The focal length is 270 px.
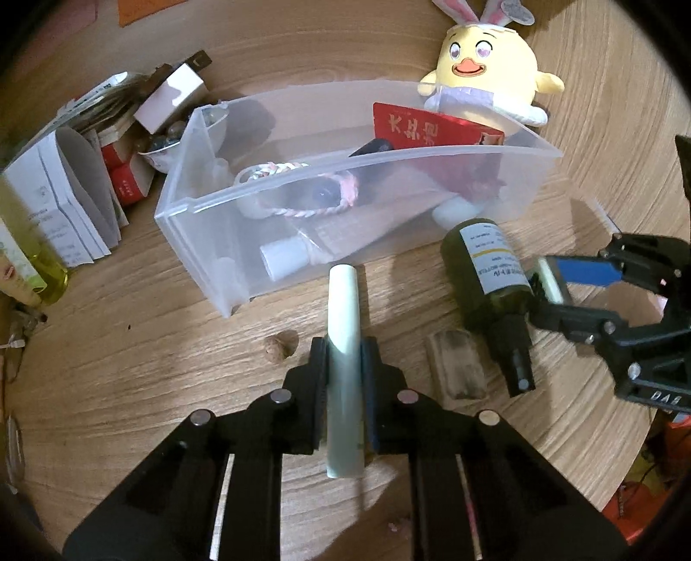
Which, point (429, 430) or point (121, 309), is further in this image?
point (121, 309)

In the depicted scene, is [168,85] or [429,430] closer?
[429,430]

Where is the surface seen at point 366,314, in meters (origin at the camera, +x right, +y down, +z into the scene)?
(0.011, 0.019, 0.144)

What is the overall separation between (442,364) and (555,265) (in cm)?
9.5

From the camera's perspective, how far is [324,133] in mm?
232

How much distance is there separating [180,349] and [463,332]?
0.156 meters

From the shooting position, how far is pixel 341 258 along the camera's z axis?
152mm

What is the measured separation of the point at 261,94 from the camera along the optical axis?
17.8 cm

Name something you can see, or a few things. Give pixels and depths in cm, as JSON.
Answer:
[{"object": "pale tube", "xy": [343, 341], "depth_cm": 11.6}]

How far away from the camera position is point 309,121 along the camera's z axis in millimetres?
215

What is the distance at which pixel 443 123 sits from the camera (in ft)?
0.542

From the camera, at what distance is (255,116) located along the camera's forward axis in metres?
0.192

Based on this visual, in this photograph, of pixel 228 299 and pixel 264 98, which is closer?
pixel 228 299

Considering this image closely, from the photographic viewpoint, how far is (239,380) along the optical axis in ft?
0.395

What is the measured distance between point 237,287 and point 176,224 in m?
0.054

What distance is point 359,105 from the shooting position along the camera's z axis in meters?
0.219

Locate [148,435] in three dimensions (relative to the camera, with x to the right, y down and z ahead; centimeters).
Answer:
(-10.7, 8.6, 9.5)

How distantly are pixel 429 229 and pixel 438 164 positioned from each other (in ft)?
0.175
